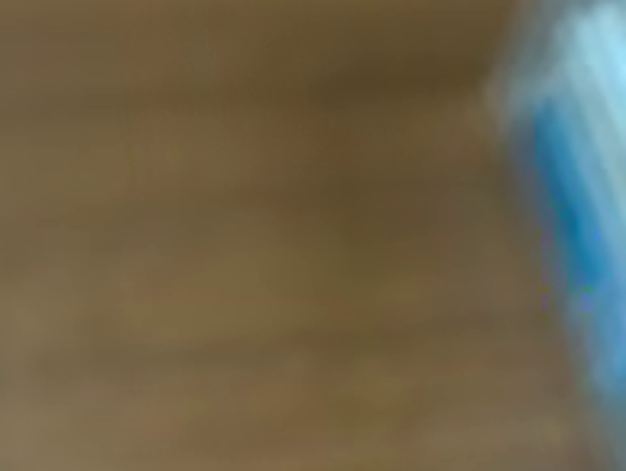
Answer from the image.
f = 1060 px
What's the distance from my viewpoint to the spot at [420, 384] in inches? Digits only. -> 13.9
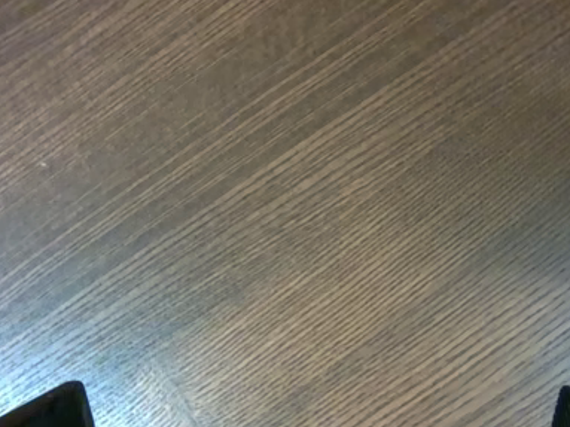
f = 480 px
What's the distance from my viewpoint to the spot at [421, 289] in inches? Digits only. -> 8.3
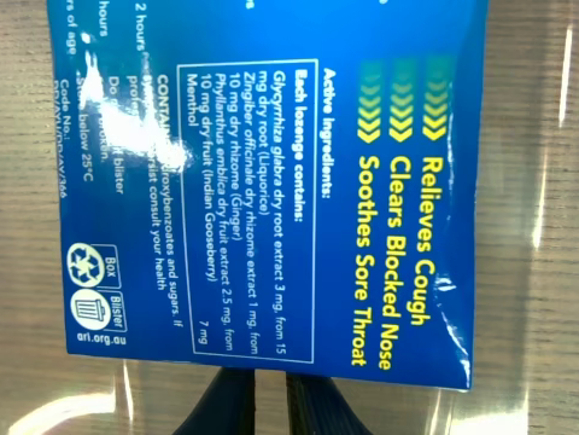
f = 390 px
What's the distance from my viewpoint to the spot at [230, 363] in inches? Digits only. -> 2.8
